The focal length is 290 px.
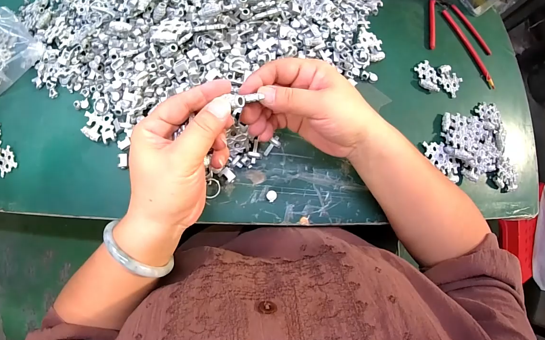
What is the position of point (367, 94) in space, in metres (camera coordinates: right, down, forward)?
(0.115, -0.088, 0.327)

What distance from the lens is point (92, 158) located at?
0.28 metres

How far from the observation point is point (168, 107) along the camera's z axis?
19.9 centimetres

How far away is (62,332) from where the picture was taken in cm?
18.1

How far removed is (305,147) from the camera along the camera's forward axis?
1.016 ft

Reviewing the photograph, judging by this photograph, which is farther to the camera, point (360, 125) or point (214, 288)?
point (360, 125)

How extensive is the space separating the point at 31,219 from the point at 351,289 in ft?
3.83

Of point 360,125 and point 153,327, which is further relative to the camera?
point 360,125

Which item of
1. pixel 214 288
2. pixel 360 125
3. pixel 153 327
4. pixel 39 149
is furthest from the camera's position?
pixel 39 149

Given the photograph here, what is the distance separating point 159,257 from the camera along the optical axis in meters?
0.21

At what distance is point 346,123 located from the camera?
226mm

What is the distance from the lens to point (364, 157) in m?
0.25

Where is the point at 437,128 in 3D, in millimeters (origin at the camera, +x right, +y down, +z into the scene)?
(216, -55, 332)

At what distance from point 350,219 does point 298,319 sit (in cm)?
14.8

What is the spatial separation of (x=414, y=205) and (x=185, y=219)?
206mm

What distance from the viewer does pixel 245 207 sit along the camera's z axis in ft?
0.97

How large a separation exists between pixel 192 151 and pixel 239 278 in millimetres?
105

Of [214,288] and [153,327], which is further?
[214,288]

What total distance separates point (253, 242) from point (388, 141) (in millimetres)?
170

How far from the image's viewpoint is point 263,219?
296mm

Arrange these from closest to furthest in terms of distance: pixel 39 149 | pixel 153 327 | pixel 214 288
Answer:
pixel 153 327 < pixel 214 288 < pixel 39 149

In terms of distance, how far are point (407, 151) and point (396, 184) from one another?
0.104 ft

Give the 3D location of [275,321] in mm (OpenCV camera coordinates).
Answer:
(6, 101, 178)
